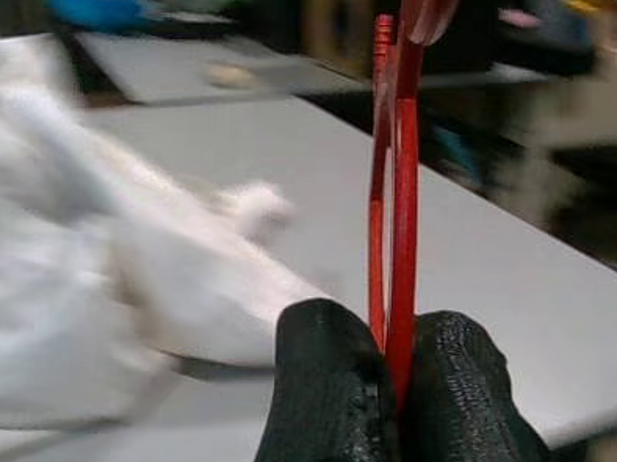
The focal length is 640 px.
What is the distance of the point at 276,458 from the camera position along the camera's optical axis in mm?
62

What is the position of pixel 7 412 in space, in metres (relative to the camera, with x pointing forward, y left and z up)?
(0.252, 0.122, -0.074)

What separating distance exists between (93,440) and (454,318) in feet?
0.693

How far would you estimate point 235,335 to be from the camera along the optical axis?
0.277 metres

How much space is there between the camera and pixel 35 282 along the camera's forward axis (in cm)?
27.6

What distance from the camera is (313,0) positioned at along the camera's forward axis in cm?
108.3

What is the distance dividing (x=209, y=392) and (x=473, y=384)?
22.6cm

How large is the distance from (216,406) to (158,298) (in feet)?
0.180

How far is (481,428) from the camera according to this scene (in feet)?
0.206

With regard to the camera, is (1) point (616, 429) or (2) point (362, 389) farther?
(1) point (616, 429)

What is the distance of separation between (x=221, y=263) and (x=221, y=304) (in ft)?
0.064

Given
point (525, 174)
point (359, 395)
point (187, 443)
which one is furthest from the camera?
point (525, 174)

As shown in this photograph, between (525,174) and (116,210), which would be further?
(525,174)

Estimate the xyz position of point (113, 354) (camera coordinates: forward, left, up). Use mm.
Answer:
(273, 85, -54)

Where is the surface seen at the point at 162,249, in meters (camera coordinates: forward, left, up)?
(0.284, 0.066, -0.009)

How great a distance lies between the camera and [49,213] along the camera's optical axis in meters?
0.299

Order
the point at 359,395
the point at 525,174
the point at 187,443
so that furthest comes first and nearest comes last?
1. the point at 525,174
2. the point at 187,443
3. the point at 359,395

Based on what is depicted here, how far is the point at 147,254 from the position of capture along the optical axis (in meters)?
0.284

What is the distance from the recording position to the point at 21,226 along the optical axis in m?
0.291

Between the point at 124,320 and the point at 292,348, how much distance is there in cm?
22.0

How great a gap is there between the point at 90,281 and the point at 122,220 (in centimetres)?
3.2

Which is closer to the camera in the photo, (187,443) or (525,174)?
(187,443)

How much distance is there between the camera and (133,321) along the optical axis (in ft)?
0.938
